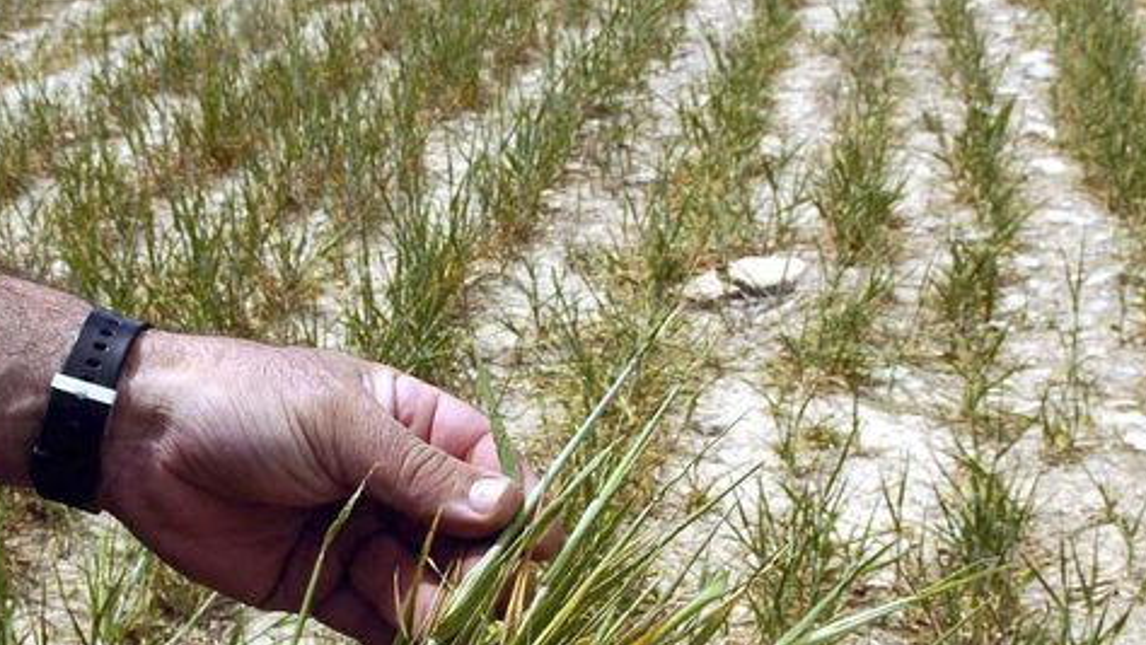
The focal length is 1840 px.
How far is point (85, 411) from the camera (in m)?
0.589
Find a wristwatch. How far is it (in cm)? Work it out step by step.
Location: (80, 411)
Endpoints: (56, 501), (112, 312)
Size in the image = √((112 − 56)² + (501 − 312)²) = 197 px
Actual size ≈ 6.3 cm
Depth = focal length × actual size / size in the image = 1840 × 6.3 / 197 = 58.8 cm
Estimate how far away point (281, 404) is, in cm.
58.7
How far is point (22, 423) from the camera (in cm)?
59.5
